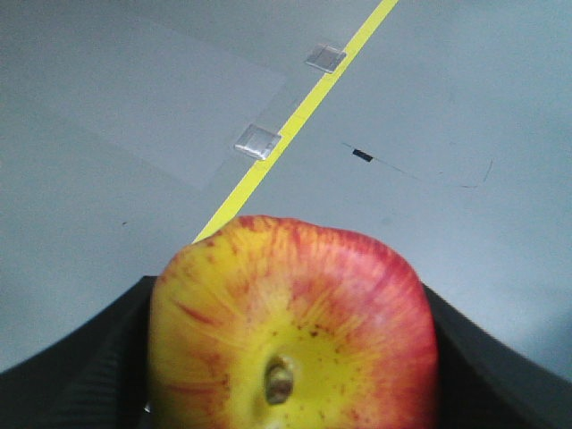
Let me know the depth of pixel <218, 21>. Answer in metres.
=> Roughly 1.76 m.
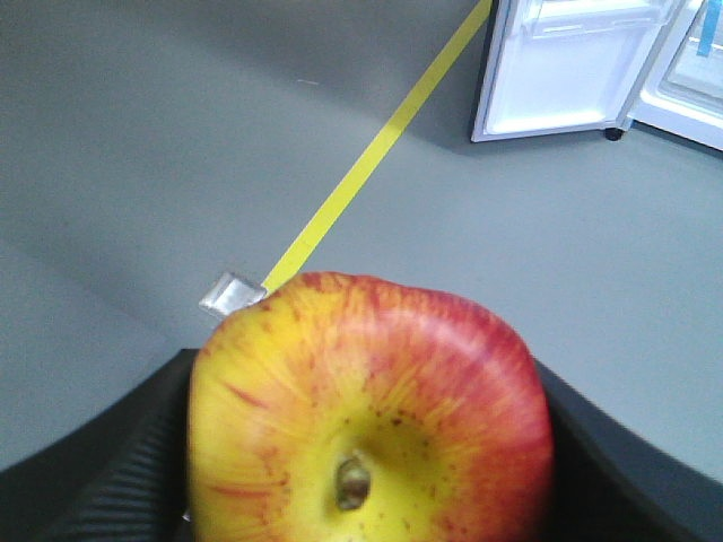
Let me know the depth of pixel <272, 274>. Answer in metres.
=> Roughly 1.30 m.
